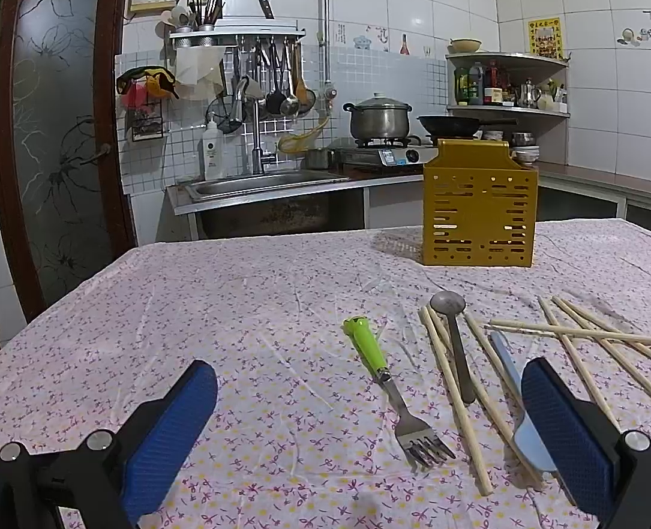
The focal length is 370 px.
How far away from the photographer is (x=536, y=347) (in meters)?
0.276

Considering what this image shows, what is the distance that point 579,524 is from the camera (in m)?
0.118

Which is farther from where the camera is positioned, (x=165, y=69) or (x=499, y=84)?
(x=499, y=84)

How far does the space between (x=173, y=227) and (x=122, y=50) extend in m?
0.805

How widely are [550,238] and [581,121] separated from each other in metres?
1.749

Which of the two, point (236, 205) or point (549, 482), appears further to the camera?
point (236, 205)

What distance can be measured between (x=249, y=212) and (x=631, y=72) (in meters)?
2.030

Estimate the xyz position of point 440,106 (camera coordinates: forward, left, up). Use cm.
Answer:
(194.4, -65.2, 92.2)

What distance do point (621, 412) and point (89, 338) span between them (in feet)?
1.558

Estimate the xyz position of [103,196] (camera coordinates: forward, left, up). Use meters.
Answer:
(1.338, 0.938, 0.277)

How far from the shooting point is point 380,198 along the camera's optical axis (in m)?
1.280

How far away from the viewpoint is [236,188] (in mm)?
1305

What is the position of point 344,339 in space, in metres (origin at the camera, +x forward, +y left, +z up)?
(0.320, -0.016, -0.065)

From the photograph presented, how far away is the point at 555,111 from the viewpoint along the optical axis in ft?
5.489

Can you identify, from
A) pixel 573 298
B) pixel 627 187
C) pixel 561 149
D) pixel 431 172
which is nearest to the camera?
pixel 573 298

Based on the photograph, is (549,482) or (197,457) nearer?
(549,482)

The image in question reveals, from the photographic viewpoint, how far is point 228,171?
5.019ft

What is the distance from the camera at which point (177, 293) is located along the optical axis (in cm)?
43.1

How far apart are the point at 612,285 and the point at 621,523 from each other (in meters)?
0.440

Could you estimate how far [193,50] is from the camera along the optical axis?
3.883 feet

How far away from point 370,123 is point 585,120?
1349mm

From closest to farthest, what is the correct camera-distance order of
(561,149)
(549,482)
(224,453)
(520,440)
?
(549,482)
(520,440)
(224,453)
(561,149)

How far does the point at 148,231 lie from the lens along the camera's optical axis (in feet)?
4.819
